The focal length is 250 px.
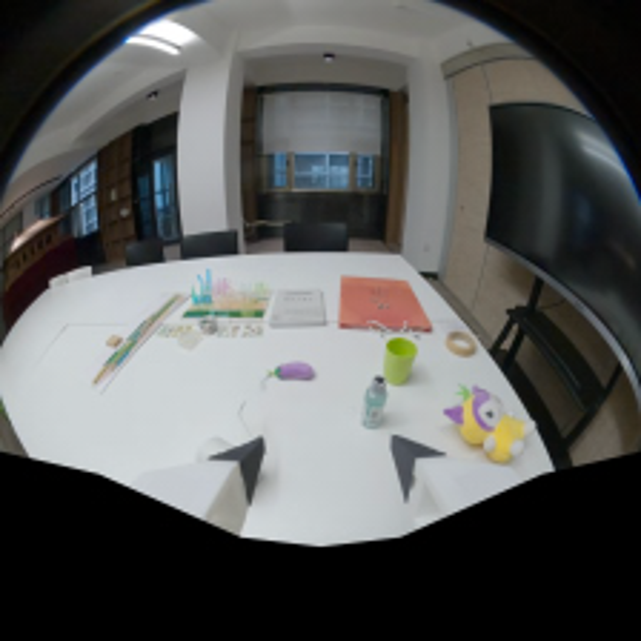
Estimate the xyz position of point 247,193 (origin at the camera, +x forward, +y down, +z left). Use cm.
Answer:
(394.0, -232.6, 131.5)

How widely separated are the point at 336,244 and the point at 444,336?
4.411 ft

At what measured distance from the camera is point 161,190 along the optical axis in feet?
13.201

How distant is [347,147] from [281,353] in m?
4.663

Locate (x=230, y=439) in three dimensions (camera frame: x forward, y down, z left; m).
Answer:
(0.424, 0.226, 0.174)

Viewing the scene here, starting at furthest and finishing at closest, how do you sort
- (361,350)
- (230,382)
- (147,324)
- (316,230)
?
(316,230) → (147,324) → (361,350) → (230,382)

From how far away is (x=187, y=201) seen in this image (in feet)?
7.785

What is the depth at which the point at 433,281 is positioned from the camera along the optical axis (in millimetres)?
3072

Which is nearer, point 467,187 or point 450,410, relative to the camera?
point 450,410

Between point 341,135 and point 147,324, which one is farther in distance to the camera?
point 341,135

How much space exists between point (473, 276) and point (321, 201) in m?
3.281

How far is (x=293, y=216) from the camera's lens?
15.083 feet

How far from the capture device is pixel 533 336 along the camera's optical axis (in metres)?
0.922

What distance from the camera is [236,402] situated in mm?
505

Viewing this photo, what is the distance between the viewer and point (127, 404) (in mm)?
452

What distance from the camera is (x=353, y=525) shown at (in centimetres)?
28.8

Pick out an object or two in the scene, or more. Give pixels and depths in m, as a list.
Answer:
- small bottle (376, 402): 0.414 m
- white table (144, 416): 0.436 m
- green cup (402, 359): 0.510 m

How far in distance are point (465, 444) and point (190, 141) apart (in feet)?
10.849
